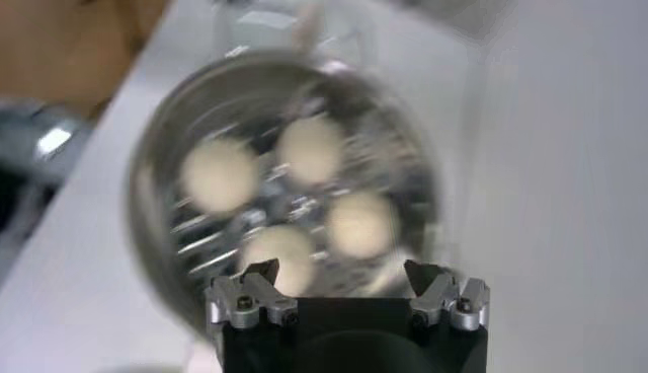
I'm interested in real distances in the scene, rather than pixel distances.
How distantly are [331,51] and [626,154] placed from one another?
0.703 m

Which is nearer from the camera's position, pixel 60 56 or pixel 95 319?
pixel 95 319

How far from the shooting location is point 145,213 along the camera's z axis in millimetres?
293

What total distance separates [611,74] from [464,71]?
27.4 centimetres

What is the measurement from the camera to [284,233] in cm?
33.2

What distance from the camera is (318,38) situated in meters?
0.619

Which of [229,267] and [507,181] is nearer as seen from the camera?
[229,267]

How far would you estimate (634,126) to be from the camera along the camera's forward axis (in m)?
0.773

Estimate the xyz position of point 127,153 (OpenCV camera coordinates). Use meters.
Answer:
(-0.294, -0.050, 0.483)

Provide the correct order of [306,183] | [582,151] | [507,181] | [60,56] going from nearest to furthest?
[306,183] < [507,181] < [582,151] < [60,56]

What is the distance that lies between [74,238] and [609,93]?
0.981 m

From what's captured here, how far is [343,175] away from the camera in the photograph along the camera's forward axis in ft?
1.307

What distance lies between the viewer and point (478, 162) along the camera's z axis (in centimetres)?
62.7

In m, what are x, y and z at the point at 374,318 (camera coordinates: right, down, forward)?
(0.021, 0.059, 0.149)

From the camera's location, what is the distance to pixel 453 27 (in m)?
0.725

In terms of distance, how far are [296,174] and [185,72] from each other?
0.314m

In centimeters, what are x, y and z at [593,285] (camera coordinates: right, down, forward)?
(50.7, 18.5, 62.6)

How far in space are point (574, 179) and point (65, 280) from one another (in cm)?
89.8

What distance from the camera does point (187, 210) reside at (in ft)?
1.128

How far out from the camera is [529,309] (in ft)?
1.890

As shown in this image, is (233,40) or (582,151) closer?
(233,40)

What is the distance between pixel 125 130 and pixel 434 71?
1.888 ft

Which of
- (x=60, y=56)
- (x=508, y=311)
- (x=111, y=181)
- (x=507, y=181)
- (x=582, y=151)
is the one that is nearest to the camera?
(x=111, y=181)
